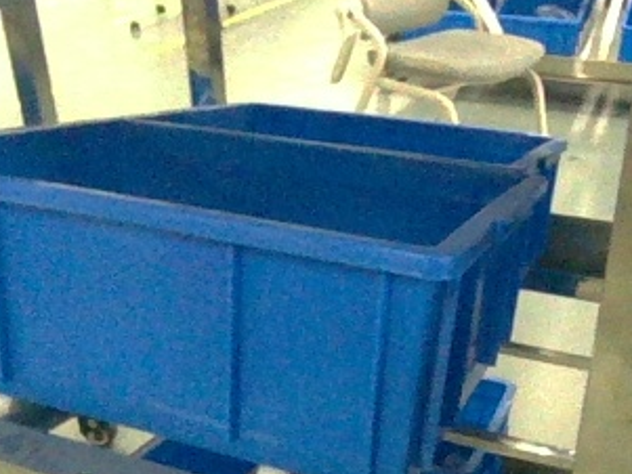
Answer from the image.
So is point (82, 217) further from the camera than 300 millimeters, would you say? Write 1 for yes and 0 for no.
1
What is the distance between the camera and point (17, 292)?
617 millimeters.
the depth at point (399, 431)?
523 millimeters.
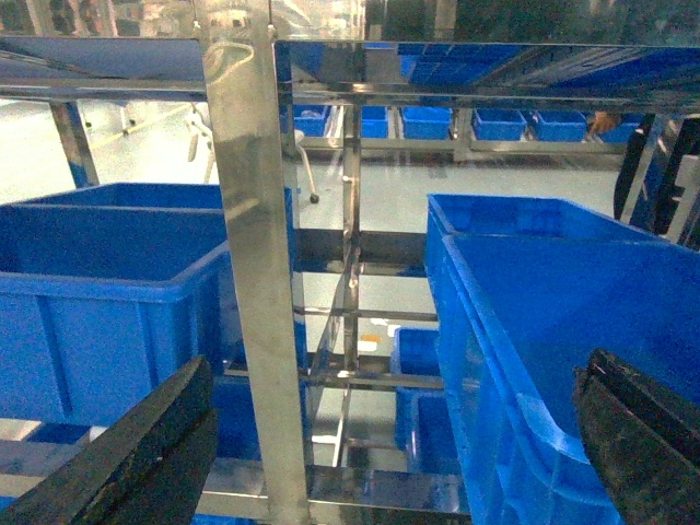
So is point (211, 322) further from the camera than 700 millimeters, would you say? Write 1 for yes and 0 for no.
0
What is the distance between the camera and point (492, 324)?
354 millimeters.
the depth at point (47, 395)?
457 millimeters.
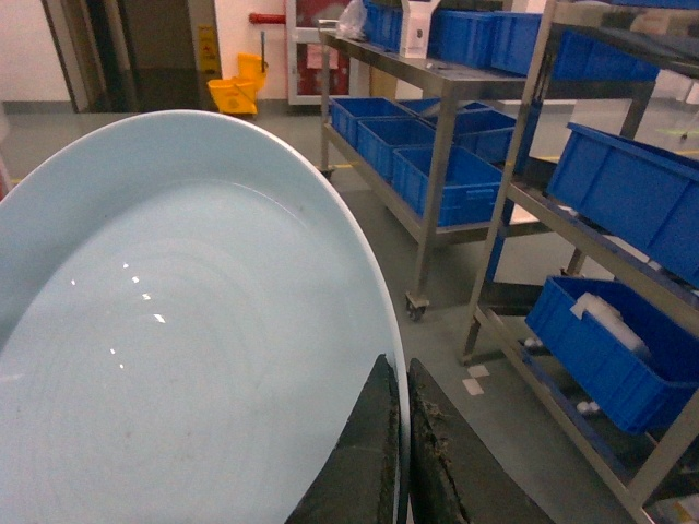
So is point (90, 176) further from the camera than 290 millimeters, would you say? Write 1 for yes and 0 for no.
0
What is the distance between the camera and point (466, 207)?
1552 millimeters.
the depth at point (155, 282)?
144 millimeters.
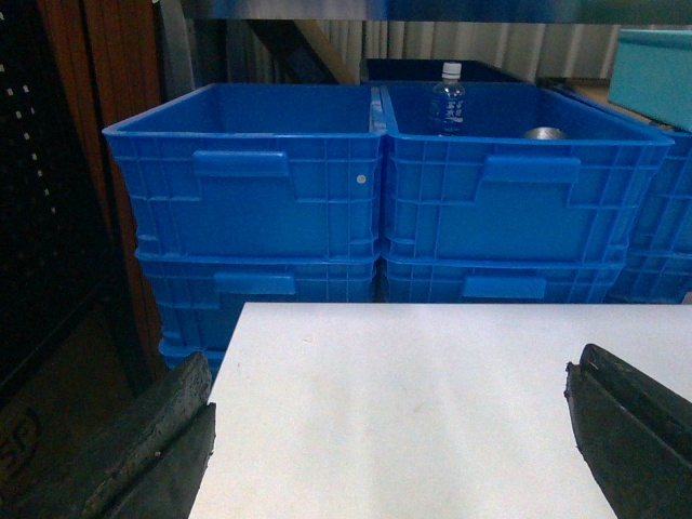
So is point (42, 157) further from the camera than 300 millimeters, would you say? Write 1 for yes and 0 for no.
1
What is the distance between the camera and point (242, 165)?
472 millimeters.
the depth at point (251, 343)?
491 millimeters.
